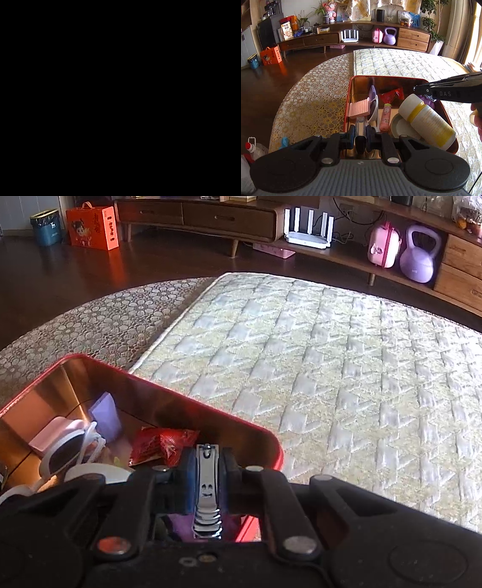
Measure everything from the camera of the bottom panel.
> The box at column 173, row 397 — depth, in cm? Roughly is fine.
20 cm
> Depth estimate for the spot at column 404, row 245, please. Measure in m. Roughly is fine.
1.25 m
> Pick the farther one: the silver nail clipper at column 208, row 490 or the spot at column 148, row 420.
The spot at column 148, row 420
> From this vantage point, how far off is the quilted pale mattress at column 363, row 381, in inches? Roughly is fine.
12 in
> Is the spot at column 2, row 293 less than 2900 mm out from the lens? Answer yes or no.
Yes
